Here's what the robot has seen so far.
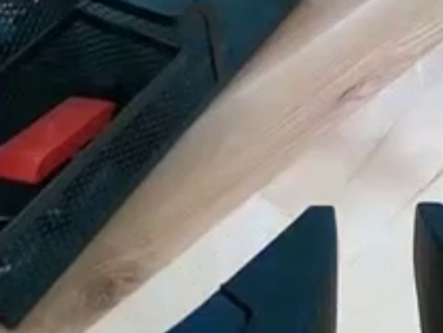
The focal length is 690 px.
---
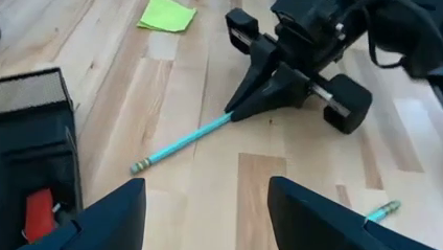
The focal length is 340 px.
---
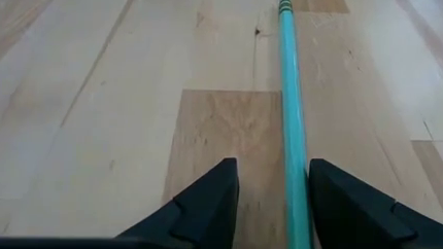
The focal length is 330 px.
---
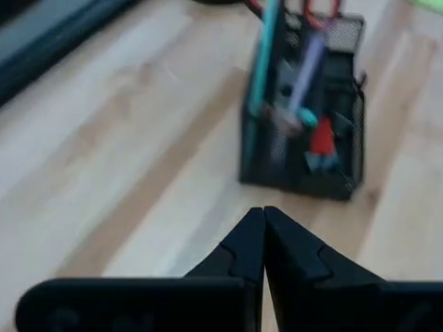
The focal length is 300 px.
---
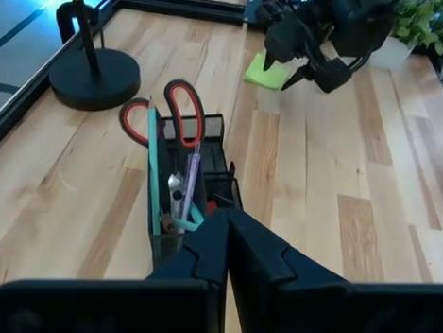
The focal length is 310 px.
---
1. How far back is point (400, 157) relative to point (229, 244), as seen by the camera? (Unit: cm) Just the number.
41
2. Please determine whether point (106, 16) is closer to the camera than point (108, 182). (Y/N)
N.
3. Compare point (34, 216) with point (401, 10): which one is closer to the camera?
point (34, 216)
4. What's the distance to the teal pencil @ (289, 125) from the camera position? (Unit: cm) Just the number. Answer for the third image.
14
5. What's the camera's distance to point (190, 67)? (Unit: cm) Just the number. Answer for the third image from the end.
17
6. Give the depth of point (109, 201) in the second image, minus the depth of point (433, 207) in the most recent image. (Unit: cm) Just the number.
-36
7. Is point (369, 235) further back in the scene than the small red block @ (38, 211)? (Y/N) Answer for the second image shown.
N.
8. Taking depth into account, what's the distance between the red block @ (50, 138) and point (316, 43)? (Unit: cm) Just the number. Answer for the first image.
13
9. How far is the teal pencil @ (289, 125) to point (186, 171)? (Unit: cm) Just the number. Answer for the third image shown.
5
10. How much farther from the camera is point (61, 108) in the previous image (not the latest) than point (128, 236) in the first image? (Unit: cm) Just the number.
10
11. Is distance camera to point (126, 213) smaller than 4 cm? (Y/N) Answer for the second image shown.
N.
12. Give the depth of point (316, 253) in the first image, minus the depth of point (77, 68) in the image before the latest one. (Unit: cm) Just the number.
-29
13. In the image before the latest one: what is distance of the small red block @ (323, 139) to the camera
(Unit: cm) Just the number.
28
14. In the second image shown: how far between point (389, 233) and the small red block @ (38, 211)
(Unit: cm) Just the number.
26
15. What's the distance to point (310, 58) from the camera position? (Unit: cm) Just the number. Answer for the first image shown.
30
